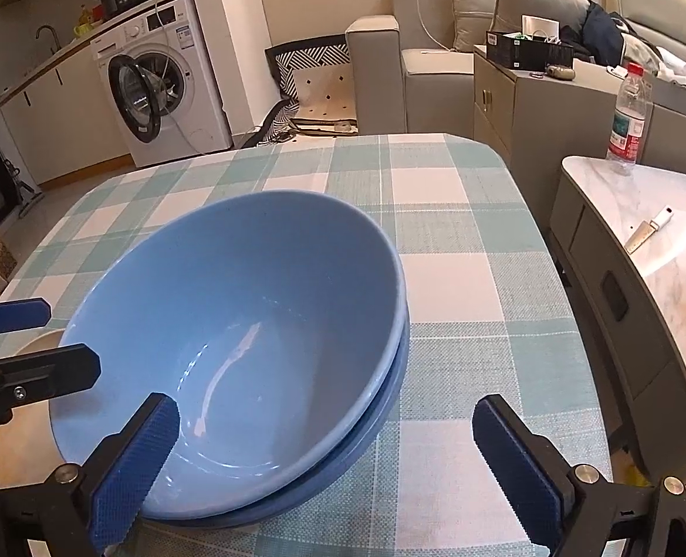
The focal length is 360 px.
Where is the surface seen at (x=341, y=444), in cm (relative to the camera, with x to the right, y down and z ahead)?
(0.0, 5.0, 10.0)

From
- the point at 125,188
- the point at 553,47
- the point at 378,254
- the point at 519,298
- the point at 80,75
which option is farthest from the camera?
the point at 80,75

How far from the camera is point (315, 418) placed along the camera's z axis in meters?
0.165

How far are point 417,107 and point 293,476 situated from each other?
4.418ft

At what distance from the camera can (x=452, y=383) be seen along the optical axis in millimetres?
208

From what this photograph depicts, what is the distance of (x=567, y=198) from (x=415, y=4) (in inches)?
56.28

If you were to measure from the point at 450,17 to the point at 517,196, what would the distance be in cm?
159.4

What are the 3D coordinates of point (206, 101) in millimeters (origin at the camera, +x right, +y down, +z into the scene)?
(-624, -841, 1452)

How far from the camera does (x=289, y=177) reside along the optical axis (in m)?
0.420

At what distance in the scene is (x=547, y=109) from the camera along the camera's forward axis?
0.586 m

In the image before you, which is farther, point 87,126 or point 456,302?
point 87,126

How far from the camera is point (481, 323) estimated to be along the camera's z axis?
23.7 centimetres

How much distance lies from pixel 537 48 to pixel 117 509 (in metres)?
0.878

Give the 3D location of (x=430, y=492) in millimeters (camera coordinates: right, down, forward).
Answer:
(48, 113, 163)

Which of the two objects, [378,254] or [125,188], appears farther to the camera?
[125,188]

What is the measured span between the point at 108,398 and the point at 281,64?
6.830 feet

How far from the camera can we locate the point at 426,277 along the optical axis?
0.275m

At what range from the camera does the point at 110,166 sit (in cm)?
184.3

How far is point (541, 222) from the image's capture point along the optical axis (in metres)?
0.777

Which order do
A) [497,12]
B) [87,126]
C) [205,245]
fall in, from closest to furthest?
[205,245] → [497,12] → [87,126]

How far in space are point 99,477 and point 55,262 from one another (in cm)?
47.6

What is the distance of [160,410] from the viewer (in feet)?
0.306

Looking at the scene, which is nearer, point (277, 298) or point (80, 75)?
point (277, 298)
